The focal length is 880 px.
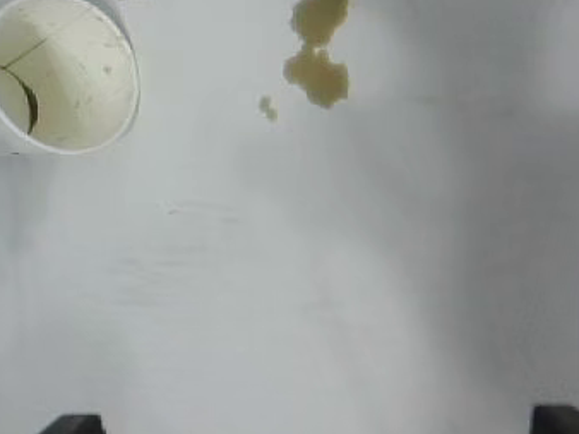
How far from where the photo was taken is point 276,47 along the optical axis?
1.391 feet

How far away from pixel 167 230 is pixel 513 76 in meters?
0.215

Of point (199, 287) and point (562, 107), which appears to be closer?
point (562, 107)

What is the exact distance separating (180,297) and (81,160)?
111mm

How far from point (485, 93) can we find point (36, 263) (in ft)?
1.064

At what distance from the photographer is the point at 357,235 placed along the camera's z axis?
0.401 m

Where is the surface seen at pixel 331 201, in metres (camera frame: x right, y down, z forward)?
(0.020, -0.007, 0.409)

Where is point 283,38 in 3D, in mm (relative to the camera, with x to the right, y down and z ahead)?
(-3, -85, 421)

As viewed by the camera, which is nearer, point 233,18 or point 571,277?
point 571,277

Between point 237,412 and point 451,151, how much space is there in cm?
18.4

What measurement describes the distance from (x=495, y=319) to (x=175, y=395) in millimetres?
203

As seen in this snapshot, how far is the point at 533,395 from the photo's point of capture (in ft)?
1.152

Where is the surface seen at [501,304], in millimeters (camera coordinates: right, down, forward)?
(87, 36, 358)

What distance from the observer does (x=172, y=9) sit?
18.44 inches

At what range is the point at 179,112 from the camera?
47.0 centimetres

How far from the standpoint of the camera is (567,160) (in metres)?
0.337

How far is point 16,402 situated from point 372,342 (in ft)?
0.965

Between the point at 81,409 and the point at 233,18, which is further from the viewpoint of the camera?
the point at 81,409

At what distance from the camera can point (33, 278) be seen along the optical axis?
563 mm

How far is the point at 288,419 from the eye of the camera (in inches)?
17.11

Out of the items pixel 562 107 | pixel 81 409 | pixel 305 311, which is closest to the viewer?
pixel 562 107

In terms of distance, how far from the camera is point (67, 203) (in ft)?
1.758

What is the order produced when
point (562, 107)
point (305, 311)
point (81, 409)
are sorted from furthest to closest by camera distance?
1. point (81, 409)
2. point (305, 311)
3. point (562, 107)
